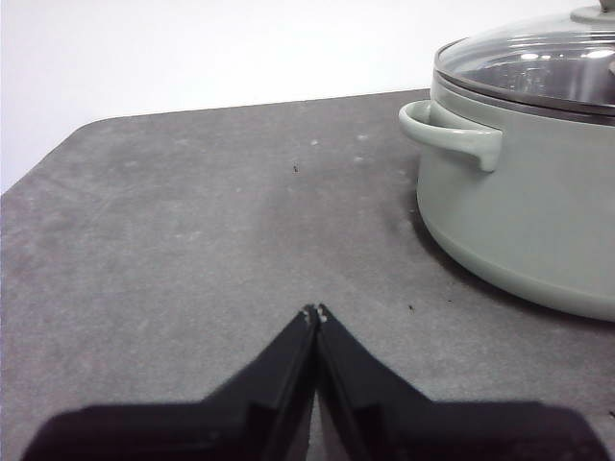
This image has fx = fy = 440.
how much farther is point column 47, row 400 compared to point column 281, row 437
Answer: about 182mm
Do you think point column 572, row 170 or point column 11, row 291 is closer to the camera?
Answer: point column 572, row 170
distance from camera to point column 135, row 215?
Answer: about 450mm
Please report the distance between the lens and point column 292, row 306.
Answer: about 315mm
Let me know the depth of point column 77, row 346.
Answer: about 297mm
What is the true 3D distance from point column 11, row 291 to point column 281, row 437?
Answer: about 366mm
